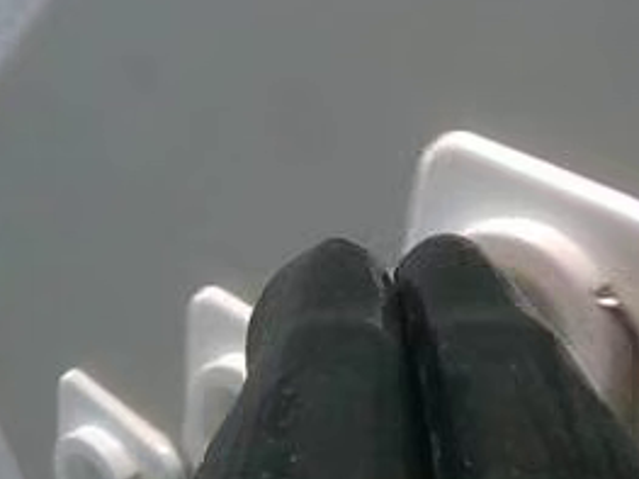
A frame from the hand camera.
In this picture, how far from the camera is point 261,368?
73 millimeters
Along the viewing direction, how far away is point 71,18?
189 millimeters
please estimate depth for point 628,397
116 millimeters
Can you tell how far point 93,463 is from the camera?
210 millimeters
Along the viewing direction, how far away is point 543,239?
119 millimeters
